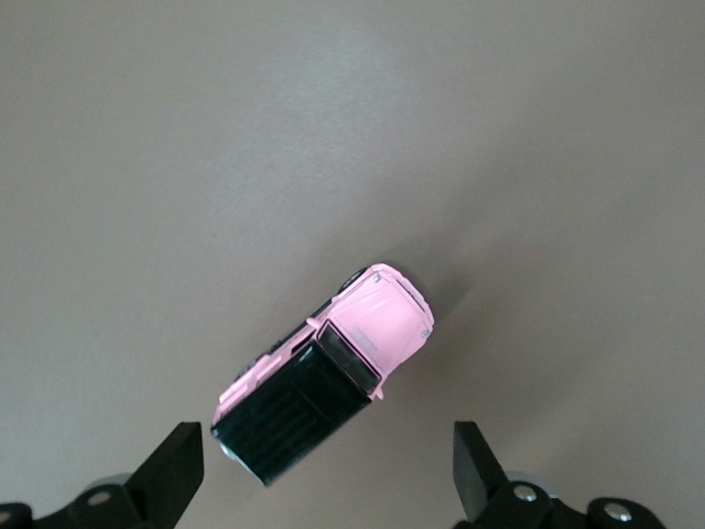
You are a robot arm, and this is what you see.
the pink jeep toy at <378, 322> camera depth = 0.223 m.
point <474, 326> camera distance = 0.250 m.
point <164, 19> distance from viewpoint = 0.225 m.
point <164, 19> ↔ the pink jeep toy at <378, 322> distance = 0.197 m.
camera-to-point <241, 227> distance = 0.242 m.
